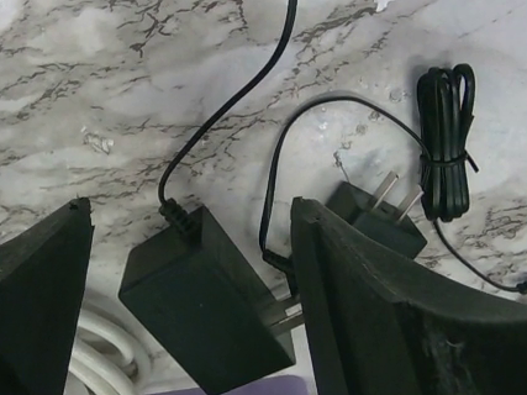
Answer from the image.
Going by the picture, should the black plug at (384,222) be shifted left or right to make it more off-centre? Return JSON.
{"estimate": "right"}
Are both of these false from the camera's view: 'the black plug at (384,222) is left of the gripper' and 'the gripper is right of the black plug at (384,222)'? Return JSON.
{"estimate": "yes"}
